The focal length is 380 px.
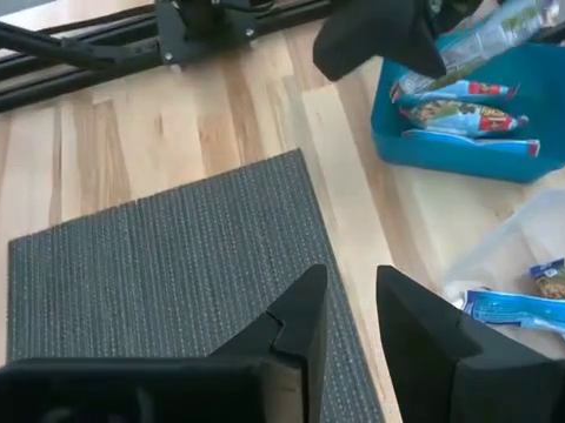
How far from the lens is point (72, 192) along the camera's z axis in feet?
1.568

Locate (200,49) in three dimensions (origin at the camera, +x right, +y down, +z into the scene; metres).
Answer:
(-0.101, -0.202, 0.488)

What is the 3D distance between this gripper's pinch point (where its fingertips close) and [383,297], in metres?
0.016

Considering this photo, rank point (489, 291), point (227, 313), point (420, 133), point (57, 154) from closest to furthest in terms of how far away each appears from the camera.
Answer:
point (489, 291), point (420, 133), point (227, 313), point (57, 154)

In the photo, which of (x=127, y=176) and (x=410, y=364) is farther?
(x=127, y=176)

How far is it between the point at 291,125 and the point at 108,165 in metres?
0.226

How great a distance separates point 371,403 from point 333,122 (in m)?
0.296

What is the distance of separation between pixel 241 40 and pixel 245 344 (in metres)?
0.485

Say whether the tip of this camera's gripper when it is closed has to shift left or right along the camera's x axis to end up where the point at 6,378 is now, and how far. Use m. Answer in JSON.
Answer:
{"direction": "left", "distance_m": 0.046}

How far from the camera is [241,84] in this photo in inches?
19.17

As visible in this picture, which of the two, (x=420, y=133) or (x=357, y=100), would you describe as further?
(x=357, y=100)

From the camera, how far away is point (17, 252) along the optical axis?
18.22 inches

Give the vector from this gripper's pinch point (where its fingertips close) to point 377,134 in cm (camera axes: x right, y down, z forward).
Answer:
(7.1, -9.3, 25.3)

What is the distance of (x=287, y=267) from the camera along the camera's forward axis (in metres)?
0.392

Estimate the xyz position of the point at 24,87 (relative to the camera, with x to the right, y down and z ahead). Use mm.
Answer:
(-341, -165, 538)

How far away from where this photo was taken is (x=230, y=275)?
0.402 meters

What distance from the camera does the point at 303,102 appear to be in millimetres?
459

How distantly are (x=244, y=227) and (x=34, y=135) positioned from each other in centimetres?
31.9

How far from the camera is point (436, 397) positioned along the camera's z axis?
0.064 meters

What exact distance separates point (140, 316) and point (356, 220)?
243mm

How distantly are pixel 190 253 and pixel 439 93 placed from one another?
313 millimetres

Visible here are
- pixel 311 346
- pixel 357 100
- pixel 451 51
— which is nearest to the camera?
pixel 311 346

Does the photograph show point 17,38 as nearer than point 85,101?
Yes

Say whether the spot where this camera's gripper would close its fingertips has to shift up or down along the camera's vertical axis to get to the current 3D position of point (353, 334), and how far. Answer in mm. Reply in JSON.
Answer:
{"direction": "down", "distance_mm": 97}

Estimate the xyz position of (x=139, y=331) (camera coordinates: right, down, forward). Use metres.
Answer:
(-0.144, 0.122, 0.399)

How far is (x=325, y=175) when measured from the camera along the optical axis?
420mm

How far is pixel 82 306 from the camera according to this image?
16.62 inches
